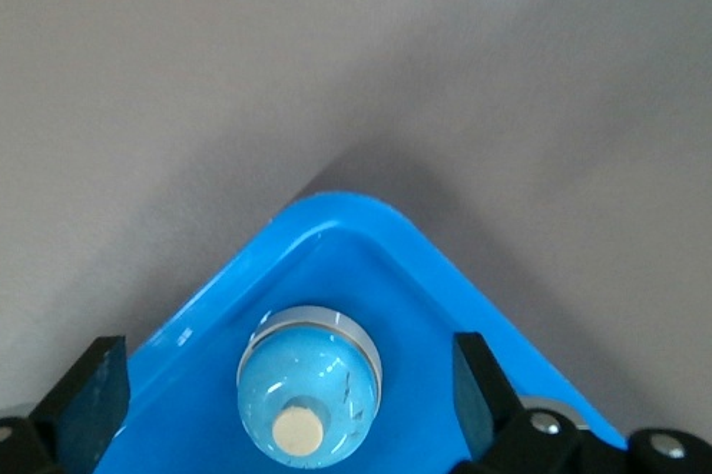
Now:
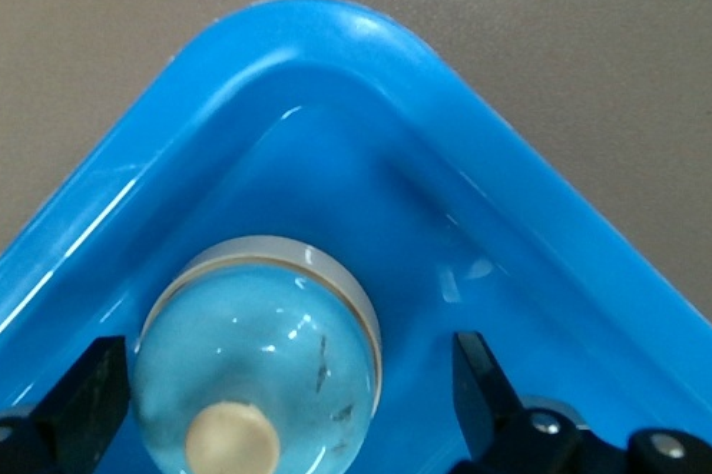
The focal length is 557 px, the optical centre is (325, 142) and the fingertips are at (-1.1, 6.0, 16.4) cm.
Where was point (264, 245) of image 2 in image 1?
[312, 314]
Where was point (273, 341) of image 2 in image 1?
[319, 373]
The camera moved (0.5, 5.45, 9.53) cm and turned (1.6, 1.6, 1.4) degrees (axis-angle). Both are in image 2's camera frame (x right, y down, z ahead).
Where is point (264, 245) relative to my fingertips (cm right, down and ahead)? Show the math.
Same point in image 1: (312, 314)
Lens distortion: small
Corrected for the turn = (312, 314) rotated by (-1.6, -1.6, -1.4) degrees = (301, 332)
Parallax in y = 332 - 245 = 87 px
Pixels from centre = 332 - 142 = 190 px
Depth = (focal length · move down - pixels from centre · move ahead) / parallax = (557 · 5.45 - 190 · 9.53) / 87 = (3035.65 - 1810.7) / 87 = 1224.95 / 87 = 14.1 cm
Right of the camera = (x - centre x) · depth / focal length = (264 - 325) · 14.1 / 557 = -1.5 cm
Down from the camera = (y - centre y) · depth / focal length = (245 - 142) · 14.1 / 557 = 2.6 cm
Offset = (right, down, depth) - fingertips = (-1.5, 2.6, 14.1) - (-1.1, 6.0, 16.4) = (-0.4, -3.4, -2.3) cm
Between the fingers? no
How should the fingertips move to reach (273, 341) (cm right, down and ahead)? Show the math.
Same point in image 1: (319, 373)
Lens distortion: small
Corrected for the turn = (319, 373) rotated by (-1.6, -1.6, -1.4) degrees = (309, 392)
Parallax in y = 392 - 341 = 51 px
Pixels from centre = 392 - 142 = 250 px
Depth = (focal length · move down - pixels from centre · move ahead) / parallax = (557 · 5.45 - 250 · 9.53) / 51 = (3035.65 - 2382.5) / 51 = 653.15 / 51 = 12.8 cm
Right of the camera = (x - centre x) · depth / focal length = (273 - 325) · 12.8 / 557 = -1.2 cm
Down from the camera = (y - centre y) · depth / focal length = (341 - 142) · 12.8 / 557 = 4.6 cm
Offset = (right, down, depth) - fingertips = (-1.2, 4.6, 12.8) - (-1.1, 6.0, 16.4) = (-0.1, -1.4, -3.6) cm
Between the fingers? maybe
